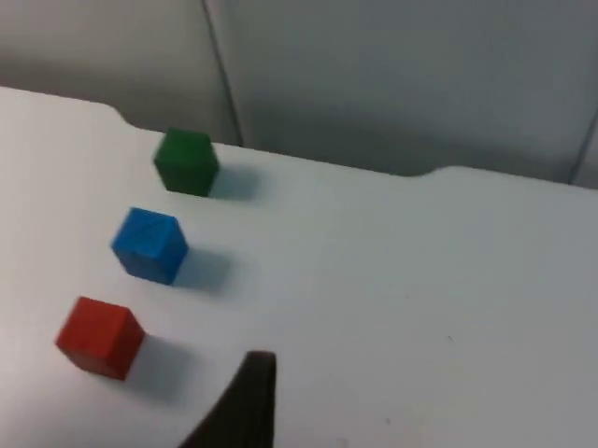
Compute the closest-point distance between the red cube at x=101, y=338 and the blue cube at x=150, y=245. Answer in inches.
around 2.0 inches
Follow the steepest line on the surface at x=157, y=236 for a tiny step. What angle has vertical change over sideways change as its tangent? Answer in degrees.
around 1°
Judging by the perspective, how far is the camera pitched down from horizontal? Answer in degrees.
around 53°
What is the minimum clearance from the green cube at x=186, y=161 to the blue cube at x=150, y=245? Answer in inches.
around 2.4 inches
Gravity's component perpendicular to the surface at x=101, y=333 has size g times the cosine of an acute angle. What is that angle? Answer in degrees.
around 0°
